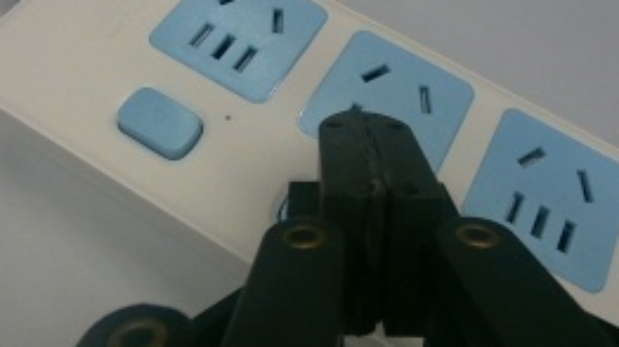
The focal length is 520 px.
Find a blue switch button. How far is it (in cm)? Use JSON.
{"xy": [157, 121], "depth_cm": 11.3}
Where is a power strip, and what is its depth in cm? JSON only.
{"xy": [173, 62], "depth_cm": 12.2}
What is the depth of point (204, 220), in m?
0.106
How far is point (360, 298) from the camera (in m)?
0.078
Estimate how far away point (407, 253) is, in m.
0.075
